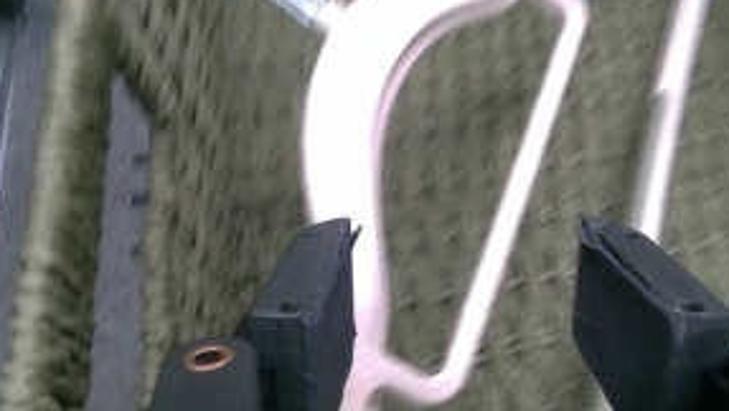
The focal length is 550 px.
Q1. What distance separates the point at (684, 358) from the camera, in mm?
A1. 67 mm

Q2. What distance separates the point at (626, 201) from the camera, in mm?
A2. 212 mm

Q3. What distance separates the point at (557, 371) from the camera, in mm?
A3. 186 mm

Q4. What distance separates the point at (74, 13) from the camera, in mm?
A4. 114 mm

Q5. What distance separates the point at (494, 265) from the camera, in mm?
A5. 205 mm

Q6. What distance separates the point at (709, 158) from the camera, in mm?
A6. 217 mm

